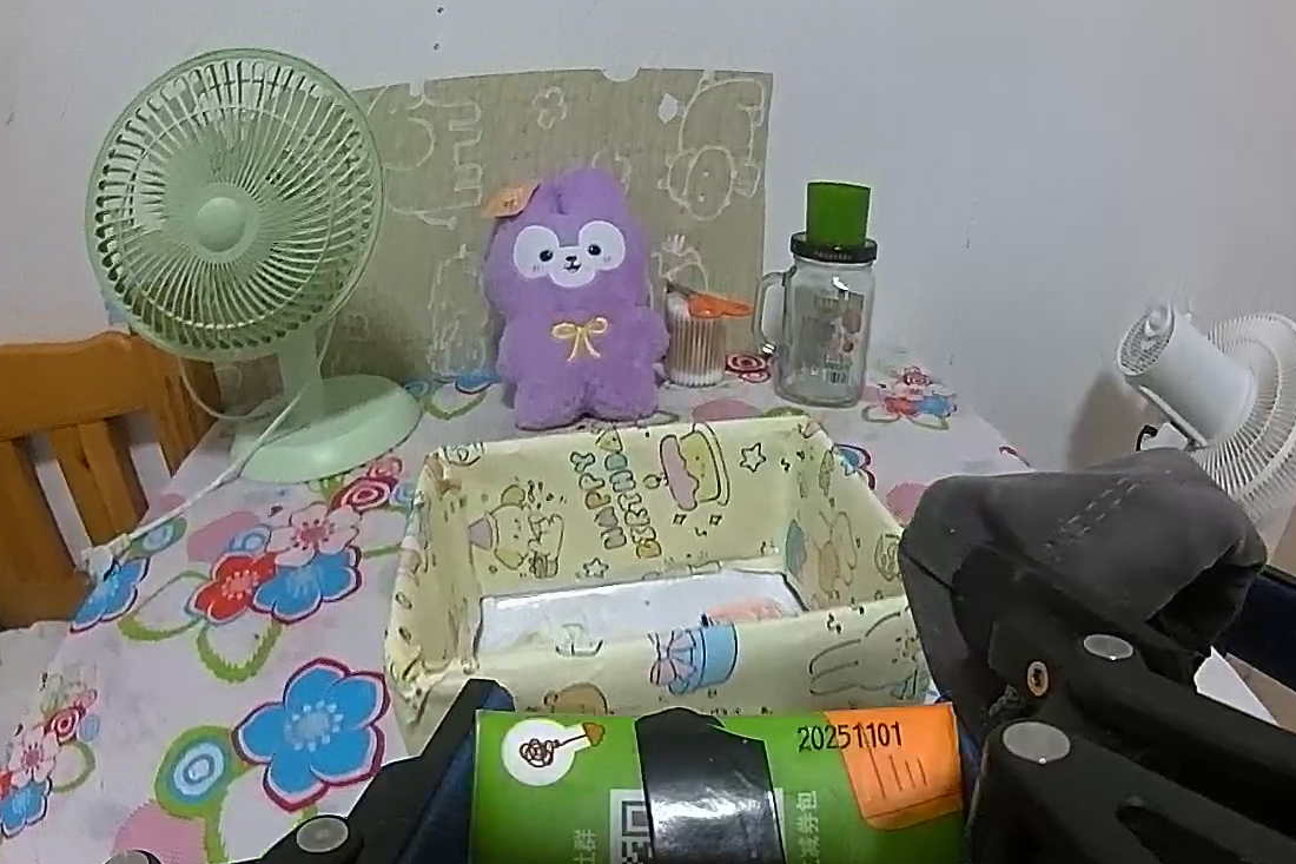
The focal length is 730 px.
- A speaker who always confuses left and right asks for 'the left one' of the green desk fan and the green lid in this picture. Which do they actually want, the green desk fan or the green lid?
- the green lid
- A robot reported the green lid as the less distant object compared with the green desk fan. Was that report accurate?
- no
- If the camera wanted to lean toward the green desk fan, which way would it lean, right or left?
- left
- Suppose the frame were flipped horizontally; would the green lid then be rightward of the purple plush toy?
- no
